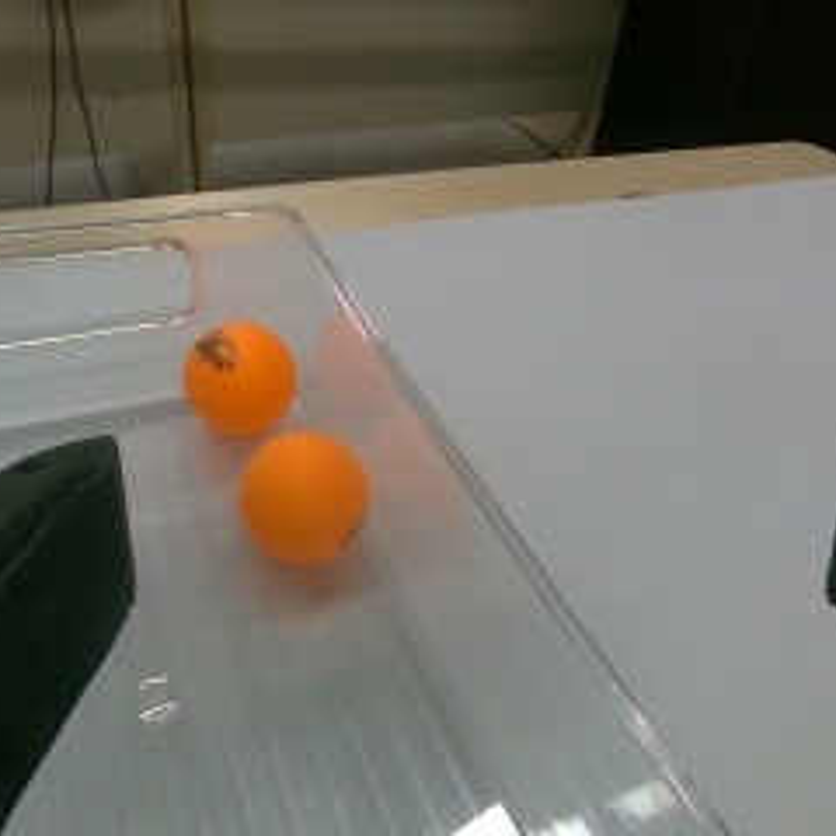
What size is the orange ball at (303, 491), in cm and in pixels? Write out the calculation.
Physical size: about 3.8 cm
Endpoints: (303, 433), (303, 562)
Size in the image = 562 - 433 = 129 px
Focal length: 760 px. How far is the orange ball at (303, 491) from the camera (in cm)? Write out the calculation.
Depth = focal length * physical size / size in the image = 760 * 3.8 / 129 = 22.4 cm
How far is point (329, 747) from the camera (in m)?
0.203
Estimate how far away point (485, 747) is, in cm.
20.8
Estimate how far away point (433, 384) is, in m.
0.322
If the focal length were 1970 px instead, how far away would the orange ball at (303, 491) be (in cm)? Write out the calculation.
Depth = focal length * physical size / size in the image = 1970 * 3.8 / 129 = 58.0 cm
